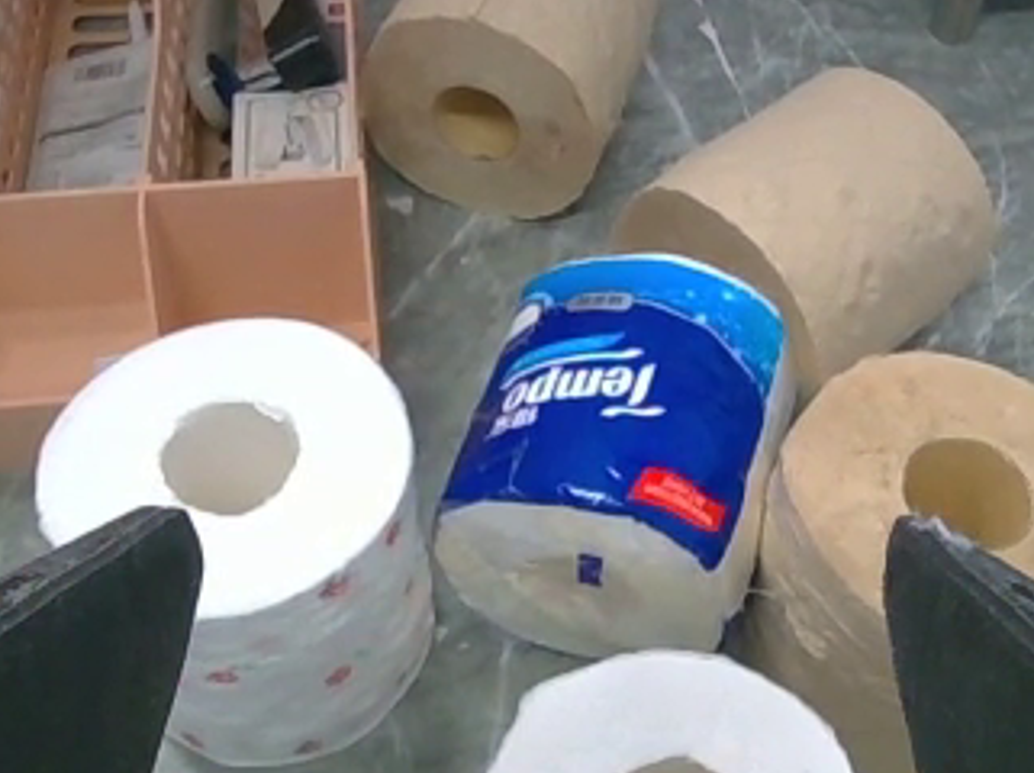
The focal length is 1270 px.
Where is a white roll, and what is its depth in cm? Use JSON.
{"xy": [262, 426], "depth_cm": 38.9}
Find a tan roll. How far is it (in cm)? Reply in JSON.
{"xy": [507, 56], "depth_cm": 51.8}
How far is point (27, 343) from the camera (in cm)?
50.5
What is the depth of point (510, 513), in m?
0.40
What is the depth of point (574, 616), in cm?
42.7
